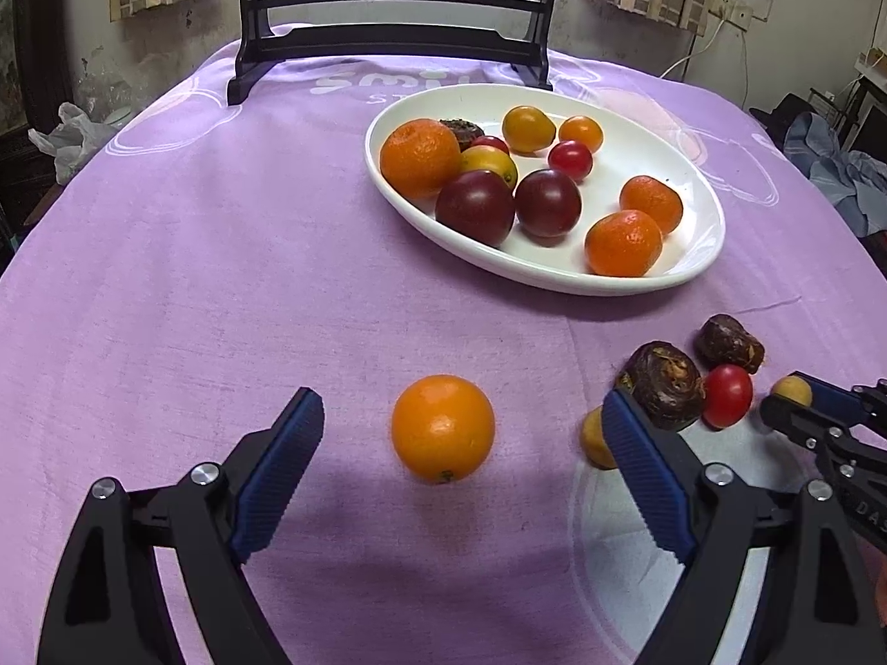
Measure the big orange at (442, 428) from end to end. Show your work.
Physical size: about 3.5 cm
Endpoints: (391, 428), (494, 428)
Size in the image = 494 - 391 = 103 px
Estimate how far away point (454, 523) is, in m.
0.128
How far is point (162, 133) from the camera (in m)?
0.272
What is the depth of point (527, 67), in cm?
41.7
